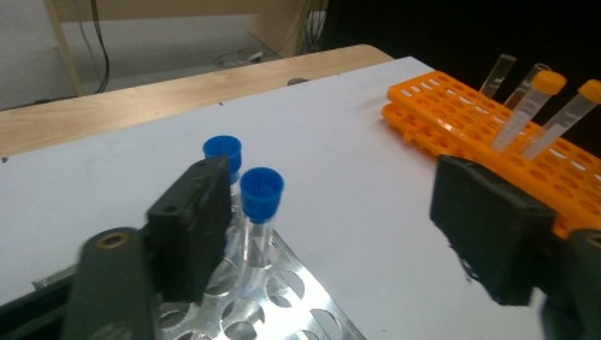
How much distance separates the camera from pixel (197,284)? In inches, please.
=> 2.8 inches
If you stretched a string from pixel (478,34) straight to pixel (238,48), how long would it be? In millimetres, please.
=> 1377 millimetres
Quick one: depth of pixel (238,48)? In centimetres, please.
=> 192.8 centimetres
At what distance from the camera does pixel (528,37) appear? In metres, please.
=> 0.895 metres
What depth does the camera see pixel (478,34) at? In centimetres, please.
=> 100.5 centimetres
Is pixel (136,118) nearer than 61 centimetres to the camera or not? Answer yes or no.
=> yes
